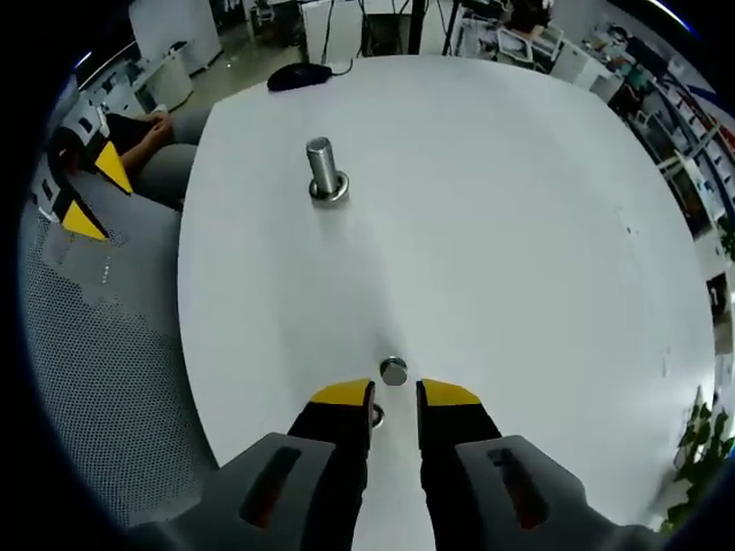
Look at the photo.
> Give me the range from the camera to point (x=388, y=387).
Around 16.8 centimetres.
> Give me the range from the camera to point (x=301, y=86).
Around 29.4 centimetres.
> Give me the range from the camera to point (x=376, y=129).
Around 25.4 centimetres.
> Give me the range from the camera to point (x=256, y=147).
Around 24.5 centimetres.
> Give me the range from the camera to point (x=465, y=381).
Around 17.0 centimetres.
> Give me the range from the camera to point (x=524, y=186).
Around 23.5 centimetres.
